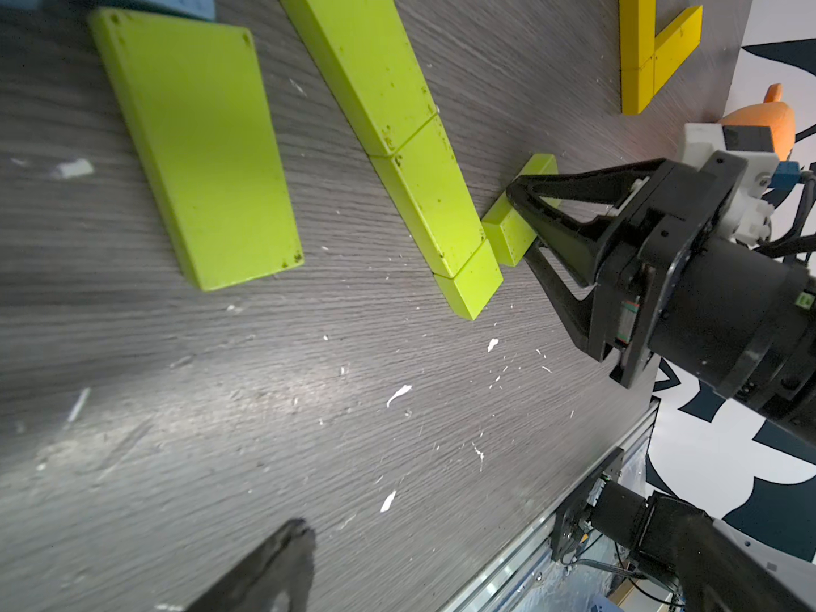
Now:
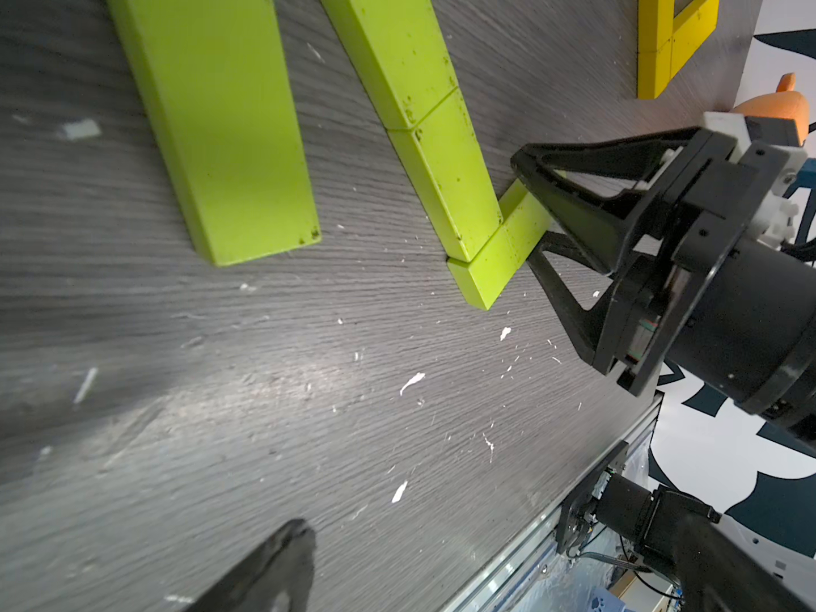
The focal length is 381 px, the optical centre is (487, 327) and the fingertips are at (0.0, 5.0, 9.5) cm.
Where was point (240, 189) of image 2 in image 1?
[225, 219]
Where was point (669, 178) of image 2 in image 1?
[636, 204]
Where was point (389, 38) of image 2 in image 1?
[367, 72]
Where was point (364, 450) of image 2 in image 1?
[352, 461]
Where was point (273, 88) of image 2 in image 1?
[255, 119]
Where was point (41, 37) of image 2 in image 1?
[40, 88]
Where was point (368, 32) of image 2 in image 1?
[346, 67]
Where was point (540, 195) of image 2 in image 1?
[526, 217]
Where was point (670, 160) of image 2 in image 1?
[638, 189]
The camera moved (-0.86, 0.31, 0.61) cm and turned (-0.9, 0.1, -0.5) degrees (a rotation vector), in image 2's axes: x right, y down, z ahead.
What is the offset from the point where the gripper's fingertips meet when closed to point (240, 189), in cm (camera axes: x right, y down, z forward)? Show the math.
Same point in image 1: (225, 219)
Lens distortion: small, but non-square pixels can throw off triangulation
Estimated depth ≈ 9.8 cm
Right of the camera ≈ -6.4 cm
Down from the camera ≈ -3.3 cm
From the fingertips = (right, down, depth) - fingertips = (-6.4, -3.3, 9.8) - (0.0, 5.0, 9.5) = (-6.4, -8.3, 0.3) cm
If I closed now, would that point be between the fingertips? no
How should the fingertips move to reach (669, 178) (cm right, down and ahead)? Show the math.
Same point in image 1: (636, 204)
Lens distortion: small
Corrected for the turn = (636, 204) rotated by (0.9, -0.1, 0.5) degrees = (637, 199)
Shift in x = 637 - 669 = -32 px
Pixels from centre = 637 - 487 = 150 px
Depth = (focal length × move right - pixels from centre × move ahead) / shift = (381 × (-0.86) - 150 × 0.61) / (-32) = (-327.66 - 91.5) / (-32) = -419.16 / (-32) = 13.1 cm
Right of the camera ≈ 6.2 cm
Down from the camera ≈ -4.8 cm
From the fingertips = (right, down, depth) - fingertips = (6.2, -4.8, 13.1) - (0.0, 5.0, 9.5) = (6.2, -9.8, 3.6) cm
If I closed now, would that point be between the fingertips? no
